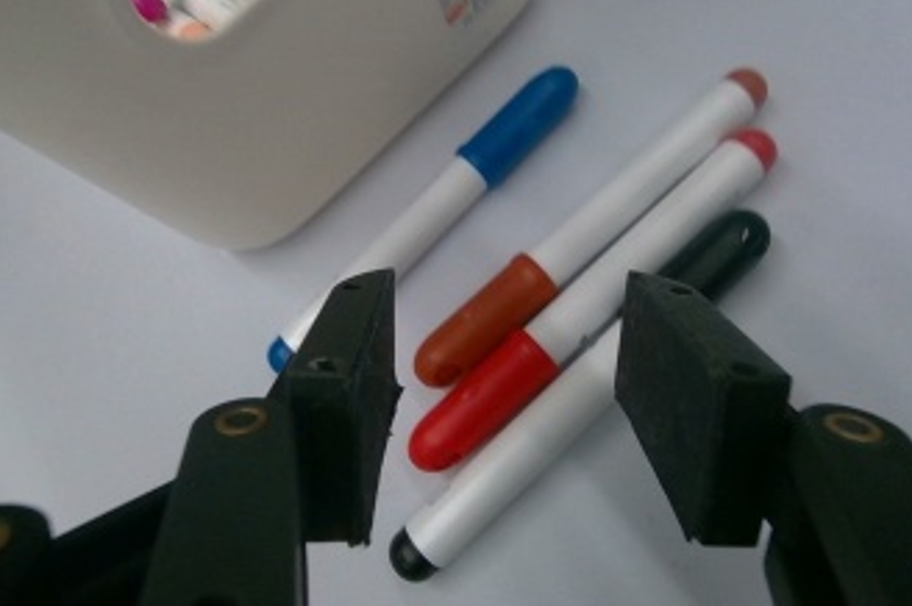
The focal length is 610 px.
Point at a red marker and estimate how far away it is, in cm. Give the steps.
Pixel: (521, 365)
Edges: (417, 465), (766, 137)
Apparent span = sqrt((766 - 417)^2 + (465 - 137)^2) = 479 px
True span ≈ 13.6 cm
Depth = focal length * true span / apparent span = 610 * 13.6 / 479 = 17.3 cm
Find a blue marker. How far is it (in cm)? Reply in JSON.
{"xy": [535, 112], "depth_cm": 19.7}
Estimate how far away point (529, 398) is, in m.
0.169
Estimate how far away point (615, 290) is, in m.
0.170
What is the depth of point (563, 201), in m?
0.196
